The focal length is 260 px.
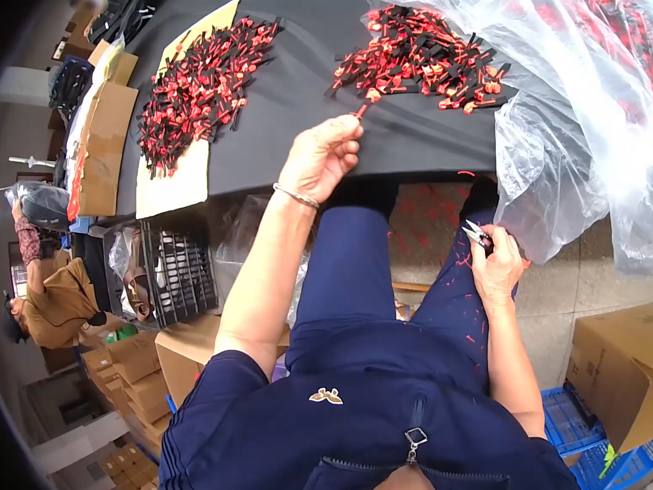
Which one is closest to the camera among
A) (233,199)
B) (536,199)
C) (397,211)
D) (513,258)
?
(536,199)

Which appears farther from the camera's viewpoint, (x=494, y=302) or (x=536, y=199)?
(x=494, y=302)

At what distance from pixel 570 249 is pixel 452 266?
91.2 cm

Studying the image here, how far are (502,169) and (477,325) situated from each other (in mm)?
252

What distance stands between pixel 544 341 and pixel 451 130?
1.129 meters

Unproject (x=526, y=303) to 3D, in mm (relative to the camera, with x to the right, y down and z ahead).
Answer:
(828, 254, 839)

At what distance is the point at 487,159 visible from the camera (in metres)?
0.273

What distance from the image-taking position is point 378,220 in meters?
0.459

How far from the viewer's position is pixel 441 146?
0.295 metres

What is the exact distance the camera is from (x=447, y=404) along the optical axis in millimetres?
207

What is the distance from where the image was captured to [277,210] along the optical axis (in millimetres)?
291

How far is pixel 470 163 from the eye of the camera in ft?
0.931

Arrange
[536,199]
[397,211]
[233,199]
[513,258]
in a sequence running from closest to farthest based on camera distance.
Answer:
1. [536,199]
2. [513,258]
3. [233,199]
4. [397,211]

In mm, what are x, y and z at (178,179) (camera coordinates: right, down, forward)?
(-310, -130, 467)

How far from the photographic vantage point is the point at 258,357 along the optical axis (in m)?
0.300

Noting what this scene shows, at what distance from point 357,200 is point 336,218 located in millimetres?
70

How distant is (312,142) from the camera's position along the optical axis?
10.73 inches

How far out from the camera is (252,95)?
40.1 centimetres

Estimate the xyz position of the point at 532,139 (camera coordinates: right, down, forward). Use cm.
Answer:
(23.3, -12.6, 21.5)

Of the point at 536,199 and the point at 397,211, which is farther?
the point at 397,211

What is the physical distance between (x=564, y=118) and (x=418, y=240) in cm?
82.4

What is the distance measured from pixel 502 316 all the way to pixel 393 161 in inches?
11.01
